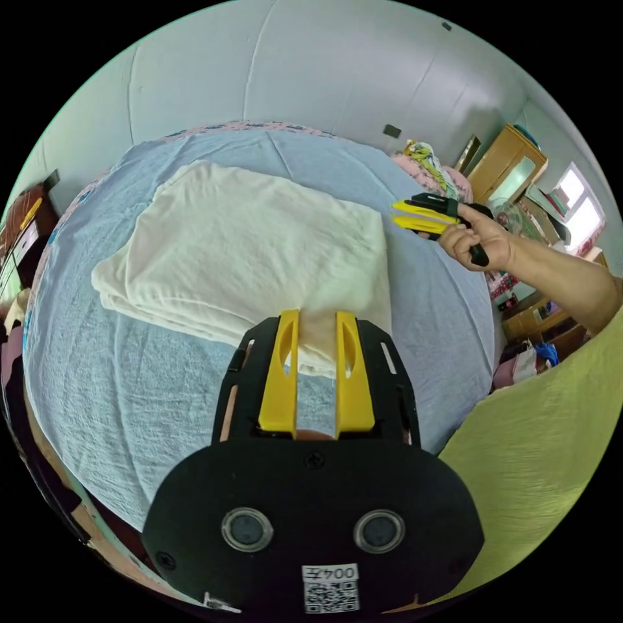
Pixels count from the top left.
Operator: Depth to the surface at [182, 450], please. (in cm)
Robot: From the lens, the surface at [182, 450] is about 13.8 cm away.
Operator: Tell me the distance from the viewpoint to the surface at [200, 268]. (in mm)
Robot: The distance from the camera to the surface at [200, 268] is 190 mm.
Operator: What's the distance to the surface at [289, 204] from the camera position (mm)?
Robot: Seen from the camera, the surface at [289, 204] lies at a depth of 297 mm.
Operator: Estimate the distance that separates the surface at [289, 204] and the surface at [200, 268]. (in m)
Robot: The Euclidean distance from the surface at [289, 204] to the surface at [200, 268] measures 0.205 m.
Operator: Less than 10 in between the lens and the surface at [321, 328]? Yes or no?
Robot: yes
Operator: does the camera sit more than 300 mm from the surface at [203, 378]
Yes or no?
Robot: no
